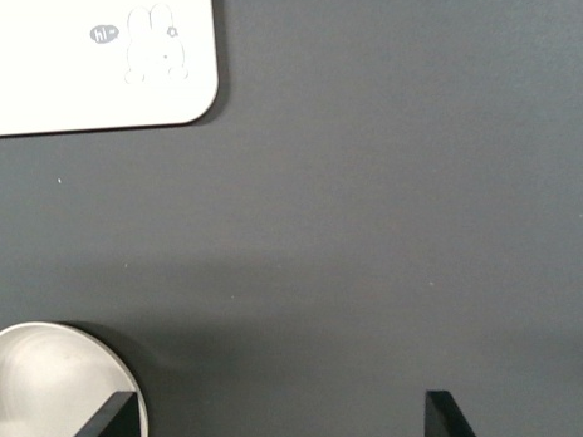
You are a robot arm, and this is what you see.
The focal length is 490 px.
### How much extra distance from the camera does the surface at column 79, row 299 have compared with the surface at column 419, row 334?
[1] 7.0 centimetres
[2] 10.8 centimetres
[1] 7.0 centimetres

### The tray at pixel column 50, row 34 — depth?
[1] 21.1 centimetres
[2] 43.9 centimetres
[2] 43.9 centimetres

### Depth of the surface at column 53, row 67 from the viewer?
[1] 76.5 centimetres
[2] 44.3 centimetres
[2] 44.3 centimetres

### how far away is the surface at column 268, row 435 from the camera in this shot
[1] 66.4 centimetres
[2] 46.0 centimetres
[2] 46.0 centimetres

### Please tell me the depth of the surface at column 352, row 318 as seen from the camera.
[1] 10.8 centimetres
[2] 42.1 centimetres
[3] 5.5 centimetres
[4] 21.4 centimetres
[2] 42.1 centimetres

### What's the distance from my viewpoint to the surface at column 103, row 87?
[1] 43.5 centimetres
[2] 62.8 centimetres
[1] 43.5 centimetres

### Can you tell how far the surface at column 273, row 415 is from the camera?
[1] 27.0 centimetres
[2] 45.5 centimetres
[2] 45.5 centimetres

